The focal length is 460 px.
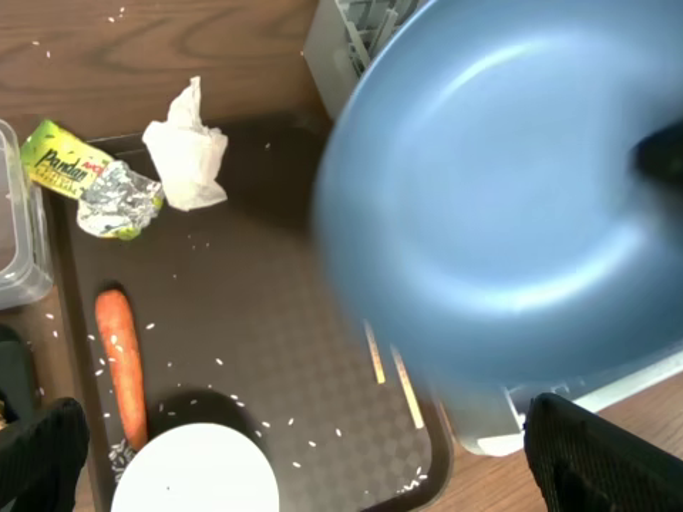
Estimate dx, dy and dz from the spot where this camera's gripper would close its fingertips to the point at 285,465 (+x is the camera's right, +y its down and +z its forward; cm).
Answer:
(-4.1, 14.8, 30.1)

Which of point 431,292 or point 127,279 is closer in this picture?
point 431,292

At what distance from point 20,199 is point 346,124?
0.27 m

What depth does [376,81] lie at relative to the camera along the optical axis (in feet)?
0.65

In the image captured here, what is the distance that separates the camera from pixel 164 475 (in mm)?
350

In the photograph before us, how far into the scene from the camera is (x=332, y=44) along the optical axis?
47.8cm

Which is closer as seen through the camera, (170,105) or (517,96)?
(517,96)

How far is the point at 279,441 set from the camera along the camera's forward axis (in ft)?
1.31

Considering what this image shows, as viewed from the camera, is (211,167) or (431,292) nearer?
(431,292)

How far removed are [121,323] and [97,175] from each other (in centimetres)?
14.5

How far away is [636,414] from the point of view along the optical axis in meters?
0.51

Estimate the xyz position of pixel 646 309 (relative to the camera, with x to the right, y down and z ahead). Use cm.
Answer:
(13.9, 2.4, 22.1)

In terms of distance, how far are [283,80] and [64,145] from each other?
0.798ft

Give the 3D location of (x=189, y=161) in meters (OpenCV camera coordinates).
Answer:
(-0.146, -0.091, 0.434)

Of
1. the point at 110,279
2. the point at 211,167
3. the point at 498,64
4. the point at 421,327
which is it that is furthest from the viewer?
the point at 211,167

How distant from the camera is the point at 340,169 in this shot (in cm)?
21.3

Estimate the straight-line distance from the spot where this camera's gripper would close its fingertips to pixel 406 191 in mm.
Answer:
157

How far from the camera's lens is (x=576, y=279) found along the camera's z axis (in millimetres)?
241

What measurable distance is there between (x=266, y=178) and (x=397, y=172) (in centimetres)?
27.0

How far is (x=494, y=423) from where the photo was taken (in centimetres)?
38.8

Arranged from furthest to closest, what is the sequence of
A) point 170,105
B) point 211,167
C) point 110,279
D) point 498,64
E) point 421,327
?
point 170,105
point 211,167
point 110,279
point 421,327
point 498,64

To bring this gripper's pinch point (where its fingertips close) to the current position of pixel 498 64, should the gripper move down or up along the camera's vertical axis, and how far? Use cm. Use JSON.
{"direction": "up", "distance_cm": 11.9}

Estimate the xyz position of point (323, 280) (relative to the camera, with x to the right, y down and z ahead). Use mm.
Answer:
(-19, 24, 456)

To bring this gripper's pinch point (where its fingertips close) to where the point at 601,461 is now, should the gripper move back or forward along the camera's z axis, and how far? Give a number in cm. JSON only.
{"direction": "back", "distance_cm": 1.9}

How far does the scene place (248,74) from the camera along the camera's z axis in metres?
0.51

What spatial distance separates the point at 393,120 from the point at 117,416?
1.075ft

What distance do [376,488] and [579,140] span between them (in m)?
0.33
